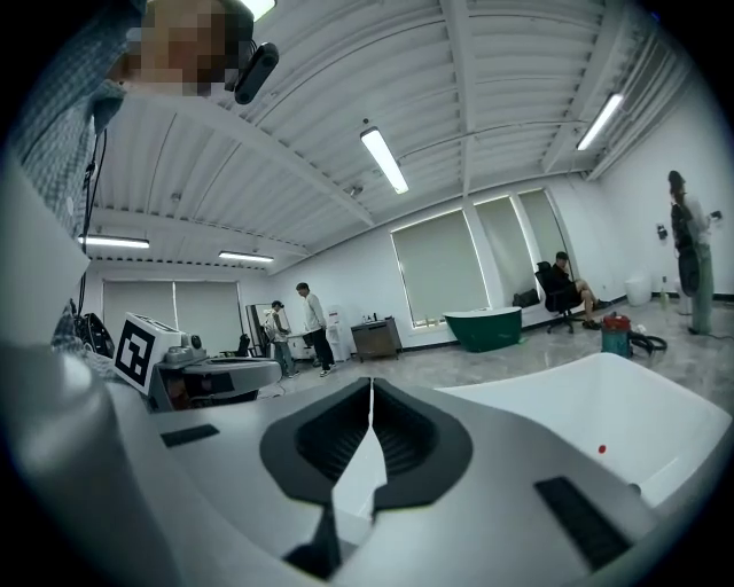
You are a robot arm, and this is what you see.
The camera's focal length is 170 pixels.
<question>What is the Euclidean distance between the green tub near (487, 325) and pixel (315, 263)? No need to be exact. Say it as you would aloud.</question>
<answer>Three hundred eighty-two centimetres.</answer>
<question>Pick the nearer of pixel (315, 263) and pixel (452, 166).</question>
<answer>Pixel (452, 166).</answer>
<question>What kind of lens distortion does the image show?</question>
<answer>Strong fisheye curving, with dark corners</answer>
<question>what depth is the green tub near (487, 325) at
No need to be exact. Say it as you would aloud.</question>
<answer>Two hundred eighteen centimetres.</answer>
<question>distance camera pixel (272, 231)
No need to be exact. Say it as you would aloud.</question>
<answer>Two hundred eighty-seven centimetres.</answer>
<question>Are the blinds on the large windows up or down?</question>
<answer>The blinds are pulled down over the windows.</answer>
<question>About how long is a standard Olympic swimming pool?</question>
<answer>50 metres</answer>
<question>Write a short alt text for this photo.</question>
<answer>A fisheye view past a gripper's black fingers into a white room with bathtubs and several people in the background.</answer>
